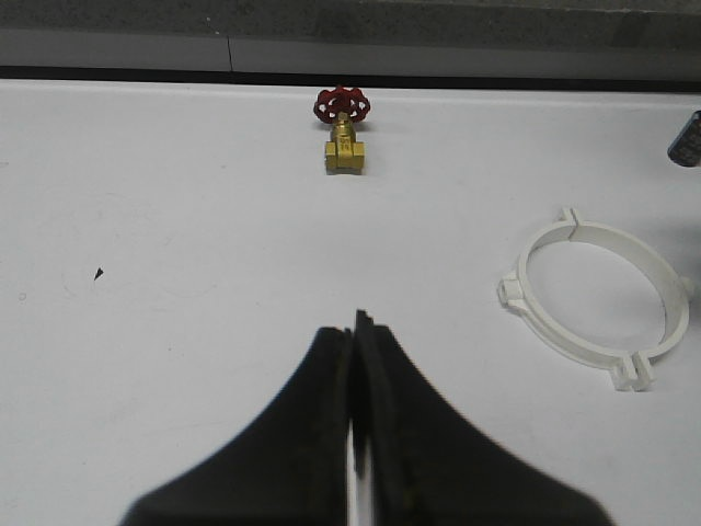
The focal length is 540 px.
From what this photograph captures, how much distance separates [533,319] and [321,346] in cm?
31.2

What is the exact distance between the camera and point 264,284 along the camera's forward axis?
404mm

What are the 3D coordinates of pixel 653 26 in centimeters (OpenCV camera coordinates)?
(28.4, -19.9, 50.9)

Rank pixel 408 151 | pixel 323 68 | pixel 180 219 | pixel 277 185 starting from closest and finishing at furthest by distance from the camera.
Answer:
pixel 180 219
pixel 277 185
pixel 408 151
pixel 323 68

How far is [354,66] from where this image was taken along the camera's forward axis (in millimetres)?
547

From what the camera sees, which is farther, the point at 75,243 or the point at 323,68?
the point at 323,68

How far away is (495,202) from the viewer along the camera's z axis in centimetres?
47.0

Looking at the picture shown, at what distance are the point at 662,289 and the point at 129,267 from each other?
0.411 metres

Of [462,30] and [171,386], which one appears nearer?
[171,386]

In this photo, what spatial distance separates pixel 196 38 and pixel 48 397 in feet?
1.113

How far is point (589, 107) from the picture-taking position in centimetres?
55.9

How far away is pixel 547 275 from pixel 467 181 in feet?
0.365

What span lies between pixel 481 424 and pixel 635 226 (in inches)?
9.32

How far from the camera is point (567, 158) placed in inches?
20.10

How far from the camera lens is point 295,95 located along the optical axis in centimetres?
54.0

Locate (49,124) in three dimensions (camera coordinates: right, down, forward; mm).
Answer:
(-274, -104, 492)

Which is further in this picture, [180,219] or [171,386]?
[180,219]

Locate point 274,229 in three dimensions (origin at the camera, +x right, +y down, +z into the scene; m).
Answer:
(-0.063, -0.007, 0.436)

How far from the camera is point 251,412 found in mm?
344

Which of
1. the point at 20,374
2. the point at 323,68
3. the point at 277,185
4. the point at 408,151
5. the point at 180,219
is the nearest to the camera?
the point at 20,374

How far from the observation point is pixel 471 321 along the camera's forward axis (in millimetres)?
396

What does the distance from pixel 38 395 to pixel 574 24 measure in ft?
1.729

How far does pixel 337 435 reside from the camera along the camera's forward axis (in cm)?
7.5
